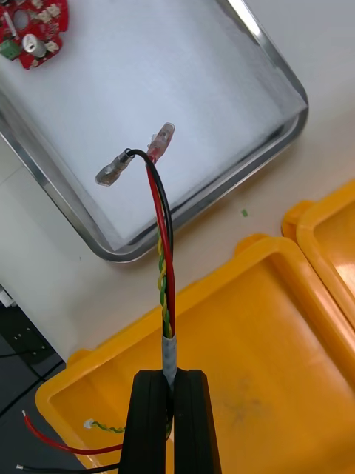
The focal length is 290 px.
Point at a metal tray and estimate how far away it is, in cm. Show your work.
Pixel: (293, 124)
Edges: (36, 180), (255, 16)
Size in pixels = √((255 − 36)² + (180 − 16)²) = 274 px
Actual size ≈ 25.7 cm
Depth = focal length × actual size / size in pixels = 290 × 25.7 / 274 = 27.2 cm
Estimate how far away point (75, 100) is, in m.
0.309
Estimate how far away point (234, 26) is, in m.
0.288
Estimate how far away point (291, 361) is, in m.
0.339
